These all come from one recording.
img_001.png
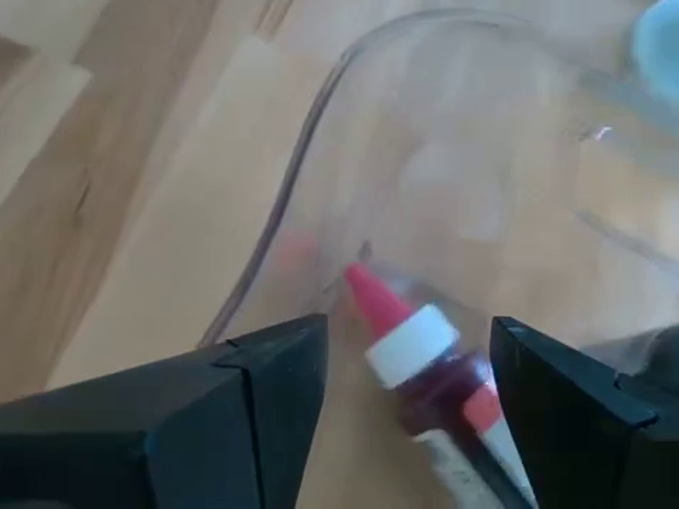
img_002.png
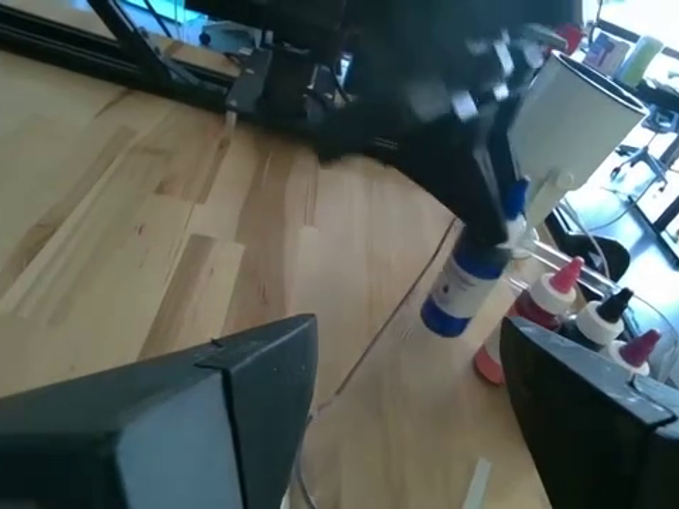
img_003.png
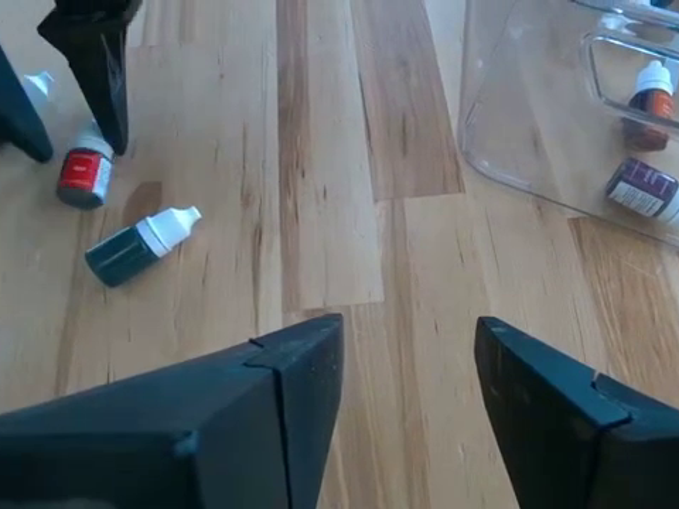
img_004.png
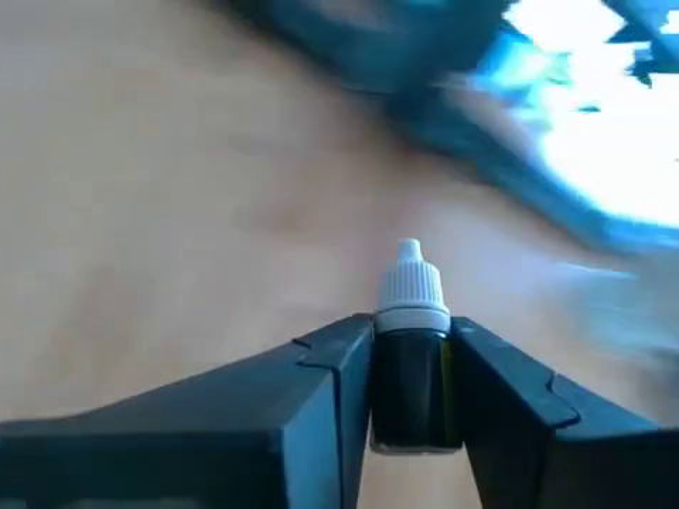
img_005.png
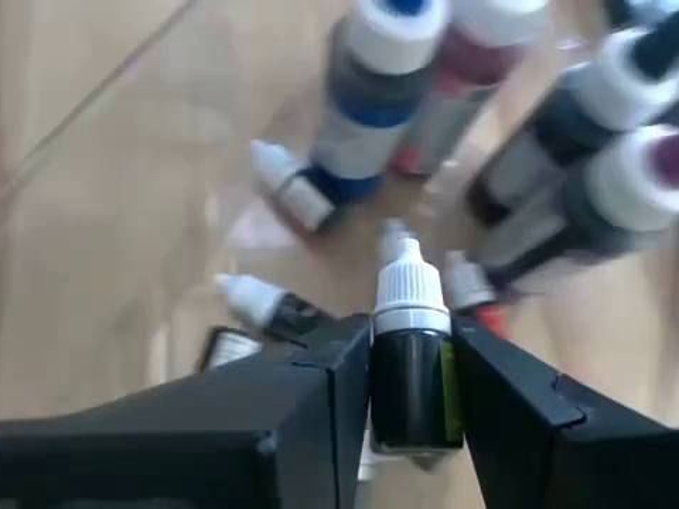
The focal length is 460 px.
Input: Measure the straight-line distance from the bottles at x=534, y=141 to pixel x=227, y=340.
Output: I'd say 13.1 cm.
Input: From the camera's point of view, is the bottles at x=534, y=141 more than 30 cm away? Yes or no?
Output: No
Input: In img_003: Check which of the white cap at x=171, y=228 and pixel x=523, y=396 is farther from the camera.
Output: The more distant is the white cap at x=171, y=228.
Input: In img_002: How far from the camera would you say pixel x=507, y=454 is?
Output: 30.9 cm, roughly.
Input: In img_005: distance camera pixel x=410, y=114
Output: The depth is 15.4 cm.
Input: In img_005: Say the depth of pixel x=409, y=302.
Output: 9.8 cm.
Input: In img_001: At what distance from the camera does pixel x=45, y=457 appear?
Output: Roughly 3.7 cm from the viewpoint.
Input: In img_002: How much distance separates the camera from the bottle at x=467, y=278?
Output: 27.2 cm.
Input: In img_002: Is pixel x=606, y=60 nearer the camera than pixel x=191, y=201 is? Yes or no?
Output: No
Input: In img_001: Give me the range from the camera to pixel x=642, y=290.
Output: Estimated at 18.2 cm.
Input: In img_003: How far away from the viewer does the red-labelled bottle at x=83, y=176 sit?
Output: 21.5 cm, roughly.
